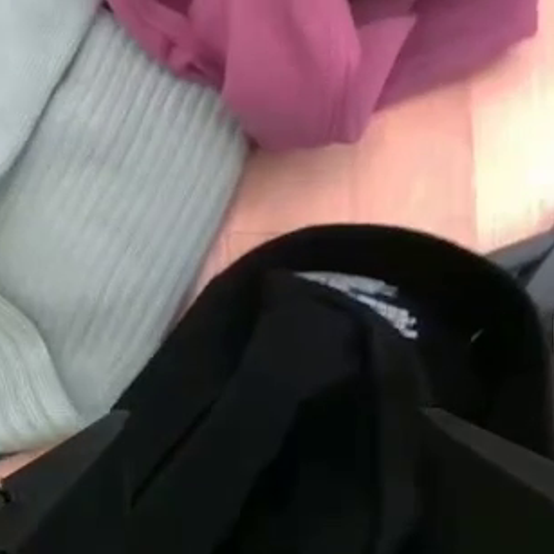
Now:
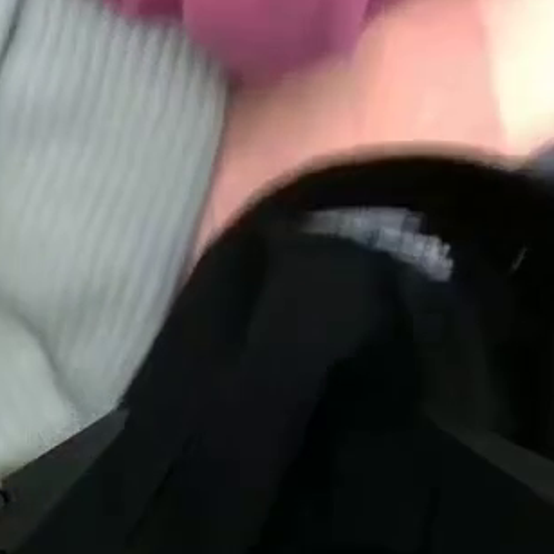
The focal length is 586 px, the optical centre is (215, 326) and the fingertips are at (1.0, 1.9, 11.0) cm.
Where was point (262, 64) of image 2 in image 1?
[282, 137]
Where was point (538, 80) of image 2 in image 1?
[510, 188]
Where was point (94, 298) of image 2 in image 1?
[102, 310]
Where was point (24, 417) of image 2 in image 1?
[24, 406]
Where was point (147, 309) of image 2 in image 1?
[147, 327]
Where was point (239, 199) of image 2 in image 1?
[242, 245]
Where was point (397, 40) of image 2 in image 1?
[398, 132]
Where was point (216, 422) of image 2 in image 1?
[197, 434]
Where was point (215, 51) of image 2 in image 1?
[242, 119]
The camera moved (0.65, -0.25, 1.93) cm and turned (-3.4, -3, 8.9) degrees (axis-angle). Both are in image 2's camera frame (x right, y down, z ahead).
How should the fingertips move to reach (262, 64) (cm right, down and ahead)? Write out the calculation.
Same point in image 1: (282, 137)
Lens distortion: small
With the camera's turn undone = (282, 137) rotated by (3.4, 3, -8.9) degrees = (281, 86)
Parallax in y = 86 - 64 = 22 px
Pixels from centre = 86 - 326 = -240 px
Depth = (focal length * move down - pixels from centre * move ahead) / parallax = (586 * (-0.25) - (-240) * 1.93) / 22 = (-146.5 - (-463.2)) / 22 = 316.7 / 22 = 14.4 cm
Right of the camera = (x - centre x) * depth / focal length = (262 - 215) * 14.4 / 586 = 1.2 cm
Down from the camera = (y - centre y) * depth / focal length = (64 - 326) * 14.4 / 586 = -6.4 cm
From the fingertips = (right, down, depth) - fingertips = (1.2, -6.4, 14.4) - (1.0, 1.9, 11.0) = (0.2, -8.3, 3.4) cm
Between the fingers? no
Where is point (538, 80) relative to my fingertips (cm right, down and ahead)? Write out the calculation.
Same point in image 1: (510, 188)
Lens distortion: small, but the parallax is too slight for a reliable depth
Estimated depth ~ 17.7 cm
Right of the camera ~ 9.9 cm
Down from the camera ~ -7.5 cm
From the fingertips = (right, down, depth) - fingertips = (9.9, -7.5, 17.7) - (1.0, 1.9, 11.0) = (8.9, -9.4, 6.7) cm
Between the fingers? no
